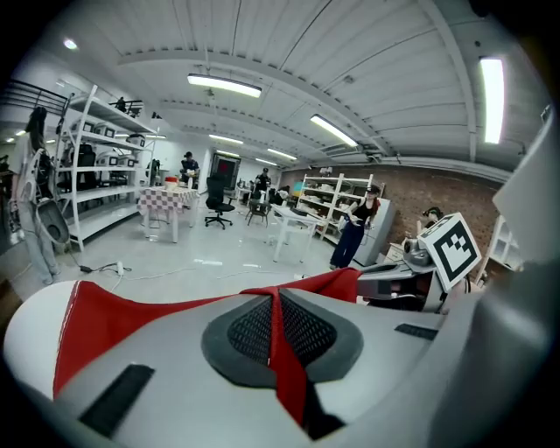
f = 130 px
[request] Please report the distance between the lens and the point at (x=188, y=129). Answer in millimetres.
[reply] 3655 mm
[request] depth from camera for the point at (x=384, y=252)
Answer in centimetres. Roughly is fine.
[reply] 252 cm
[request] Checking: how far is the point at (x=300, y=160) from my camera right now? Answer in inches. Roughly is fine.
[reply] 198 in
